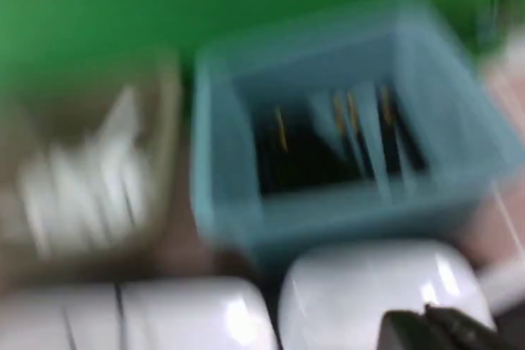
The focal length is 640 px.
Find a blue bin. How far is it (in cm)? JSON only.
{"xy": [383, 43], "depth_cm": 53.6}
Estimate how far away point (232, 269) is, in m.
0.468
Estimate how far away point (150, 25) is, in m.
0.645
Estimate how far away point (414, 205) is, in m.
0.390
